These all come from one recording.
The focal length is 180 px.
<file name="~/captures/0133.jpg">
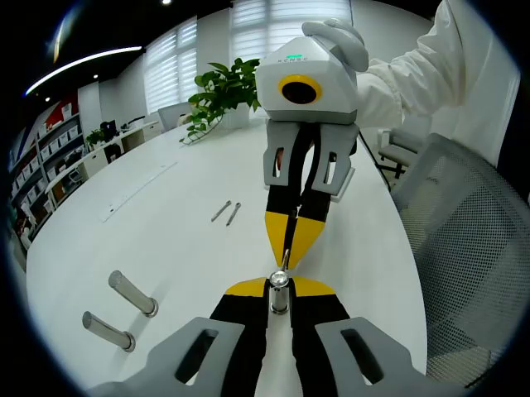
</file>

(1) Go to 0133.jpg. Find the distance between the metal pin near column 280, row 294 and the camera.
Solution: The distance between the lens and the metal pin near column 280, row 294 is 12 cm.
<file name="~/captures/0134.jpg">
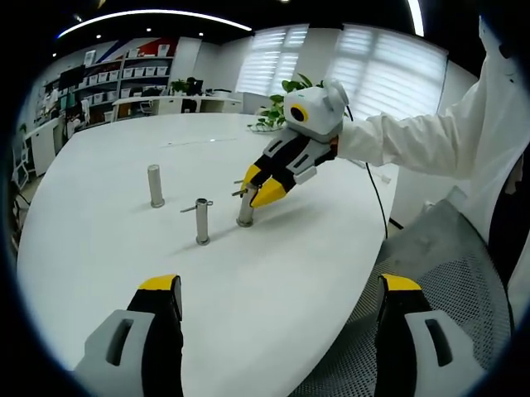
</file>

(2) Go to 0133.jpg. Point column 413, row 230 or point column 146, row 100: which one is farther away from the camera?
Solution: Between point column 413, row 230 and point column 146, row 100, the more distant from the lens is point column 146, row 100.
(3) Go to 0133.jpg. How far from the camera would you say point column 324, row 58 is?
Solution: In camera coordinates, point column 324, row 58 has a depth of 7 cm.
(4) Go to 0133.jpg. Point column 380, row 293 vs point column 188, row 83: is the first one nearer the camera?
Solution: yes
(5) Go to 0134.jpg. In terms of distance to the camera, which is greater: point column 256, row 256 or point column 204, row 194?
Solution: Between point column 256, row 256 and point column 204, row 194, the one lying at greater depth is point column 204, row 194.
